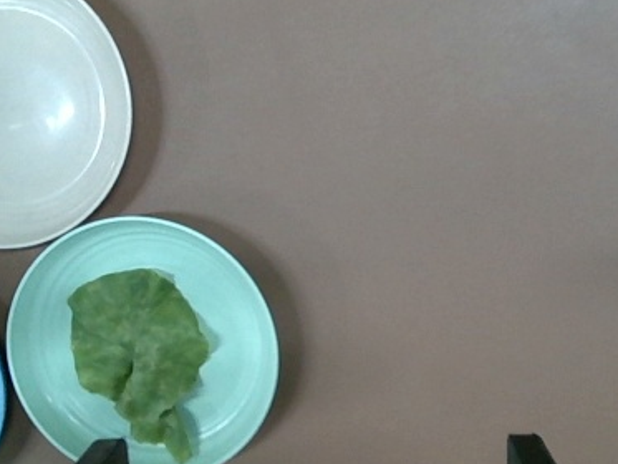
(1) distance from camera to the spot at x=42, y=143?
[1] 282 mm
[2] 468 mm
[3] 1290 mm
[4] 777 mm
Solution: 2
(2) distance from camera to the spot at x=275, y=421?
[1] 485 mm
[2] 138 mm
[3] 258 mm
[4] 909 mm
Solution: 1
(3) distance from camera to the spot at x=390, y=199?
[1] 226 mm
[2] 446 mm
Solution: 2
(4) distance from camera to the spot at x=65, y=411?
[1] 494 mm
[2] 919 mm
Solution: 1
